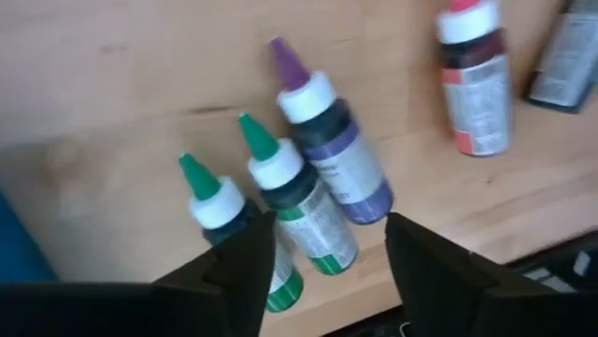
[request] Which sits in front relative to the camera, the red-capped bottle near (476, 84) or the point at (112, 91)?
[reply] the point at (112, 91)
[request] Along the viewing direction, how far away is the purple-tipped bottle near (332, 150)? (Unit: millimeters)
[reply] 162mm
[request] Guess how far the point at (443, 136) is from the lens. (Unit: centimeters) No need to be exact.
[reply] 23cm
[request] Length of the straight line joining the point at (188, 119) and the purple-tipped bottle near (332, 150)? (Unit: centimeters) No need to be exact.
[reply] 8cm
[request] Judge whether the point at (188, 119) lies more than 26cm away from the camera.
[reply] no
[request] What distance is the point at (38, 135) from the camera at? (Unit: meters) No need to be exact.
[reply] 0.15m
